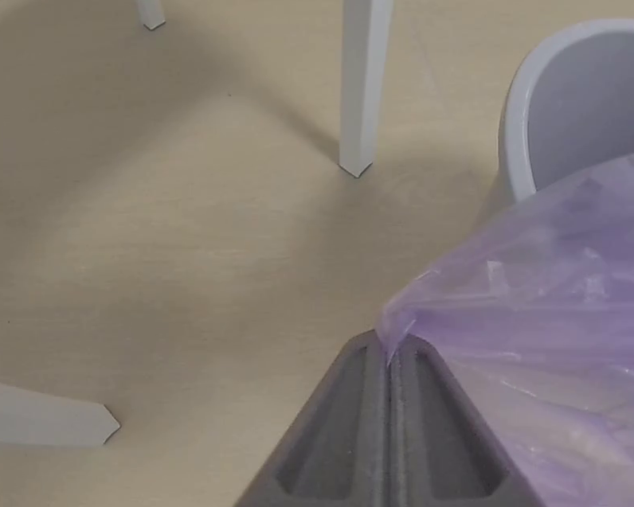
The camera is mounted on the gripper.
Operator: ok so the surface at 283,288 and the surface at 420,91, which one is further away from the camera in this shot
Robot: The surface at 420,91.
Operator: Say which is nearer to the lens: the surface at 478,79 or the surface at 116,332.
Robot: The surface at 116,332.
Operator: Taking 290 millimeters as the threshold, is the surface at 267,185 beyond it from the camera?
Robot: Yes.
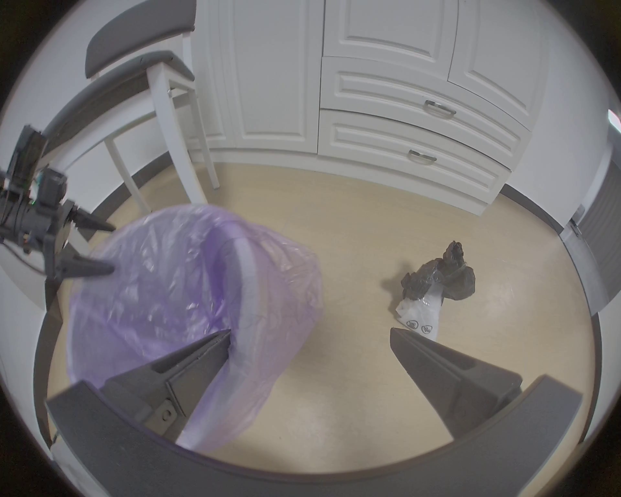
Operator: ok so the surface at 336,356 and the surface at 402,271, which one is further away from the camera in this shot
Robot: The surface at 402,271.
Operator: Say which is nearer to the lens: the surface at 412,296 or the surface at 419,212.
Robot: The surface at 412,296.
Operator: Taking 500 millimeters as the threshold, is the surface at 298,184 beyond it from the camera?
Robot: Yes.
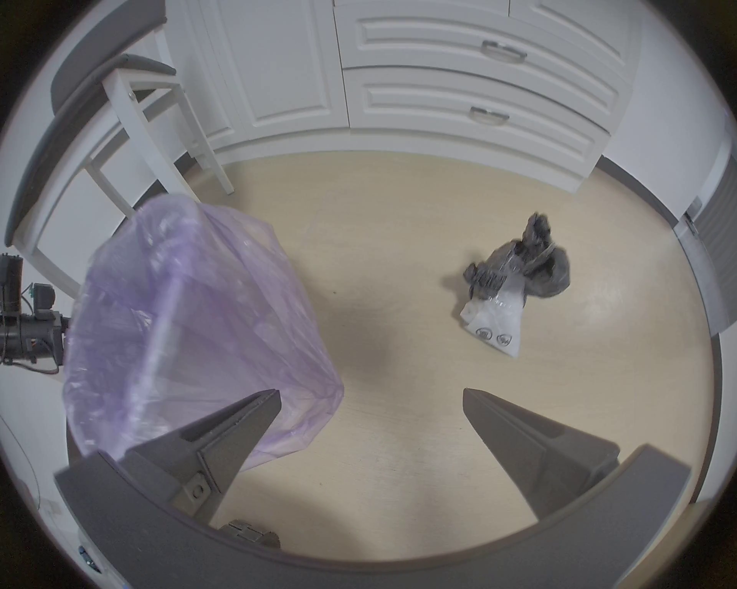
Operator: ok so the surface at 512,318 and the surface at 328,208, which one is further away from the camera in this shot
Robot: The surface at 328,208.
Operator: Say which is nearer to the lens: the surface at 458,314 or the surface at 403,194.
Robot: The surface at 458,314.
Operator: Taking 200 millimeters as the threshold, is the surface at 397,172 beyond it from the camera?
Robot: Yes.
